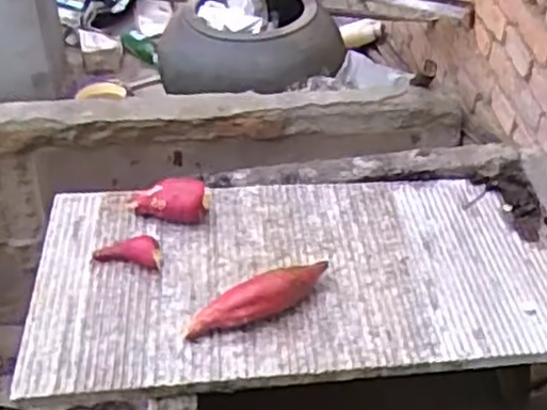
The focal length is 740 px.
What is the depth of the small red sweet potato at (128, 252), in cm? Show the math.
Endpoints: (92, 254), (160, 265)
Real span ≈ 7.5 cm
Apparent span = √((160 - 92)² + (265 - 254)²) = 69 px
Depth = focal length · real span / apparent span = 740 · 7.5 / 69 = 80.4 cm
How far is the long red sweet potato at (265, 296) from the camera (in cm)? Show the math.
Endpoints: (185, 332), (328, 266)
Real span ≈ 16.1 cm
Apparent span = √((328 - 185)² + (332 - 266)²) = 157 px
Depth = focal length · real span / apparent span = 740 · 16.1 / 157 = 75.9 cm
